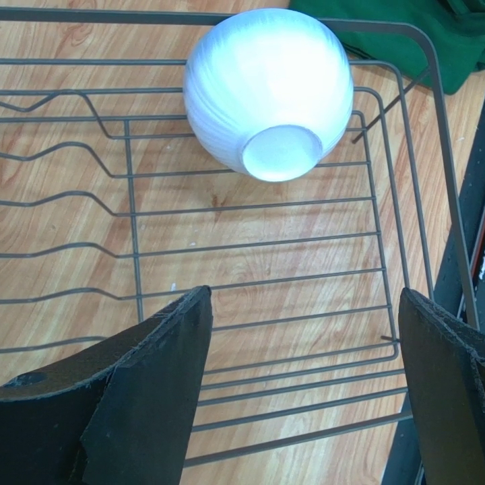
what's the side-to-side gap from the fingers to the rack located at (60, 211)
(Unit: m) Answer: 0.190 m left
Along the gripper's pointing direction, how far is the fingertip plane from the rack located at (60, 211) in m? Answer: approx. 0.152 m
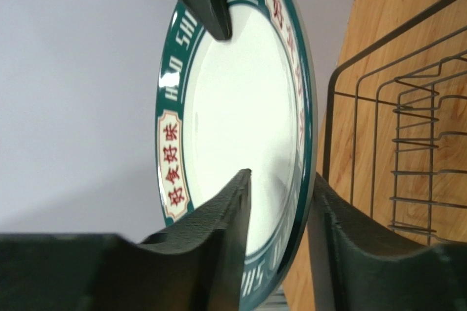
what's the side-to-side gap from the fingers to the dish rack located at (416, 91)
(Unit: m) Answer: 0.181 m right
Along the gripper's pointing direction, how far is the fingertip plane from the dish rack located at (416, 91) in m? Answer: approx. 0.241 m
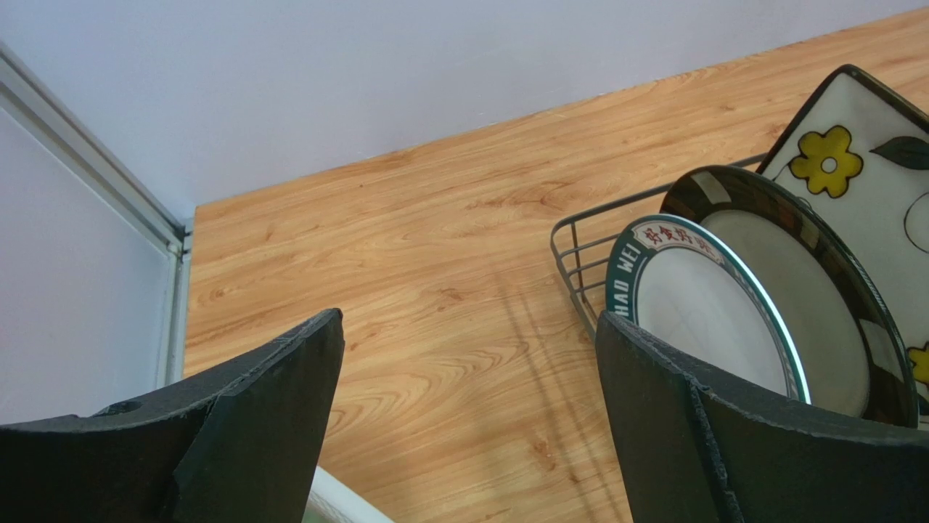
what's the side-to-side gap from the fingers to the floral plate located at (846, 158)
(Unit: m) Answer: 0.252 m right
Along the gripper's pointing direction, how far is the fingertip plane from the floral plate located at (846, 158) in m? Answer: approx. 0.178 m
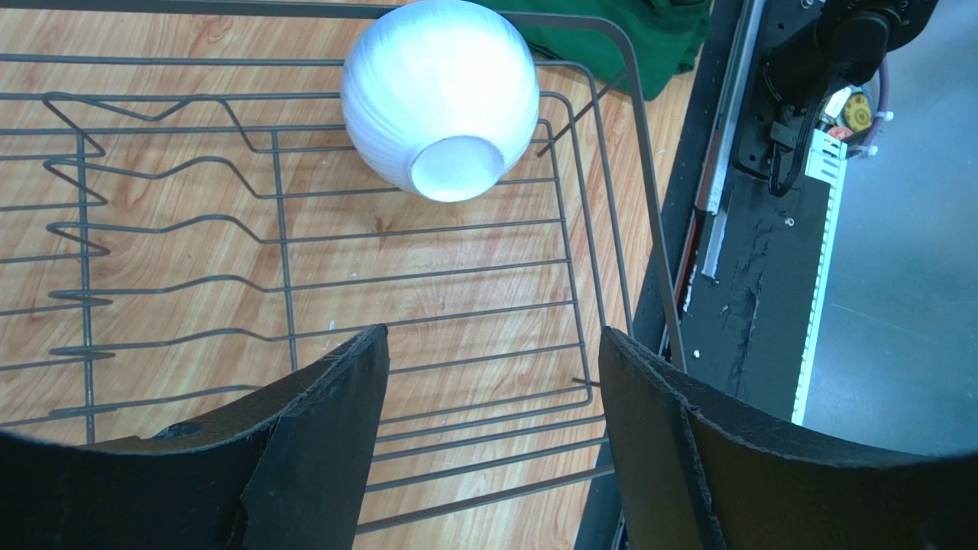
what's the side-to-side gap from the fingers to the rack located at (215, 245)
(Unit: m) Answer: 0.185 m left
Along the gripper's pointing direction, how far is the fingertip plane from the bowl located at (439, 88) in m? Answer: approx. 0.150 m
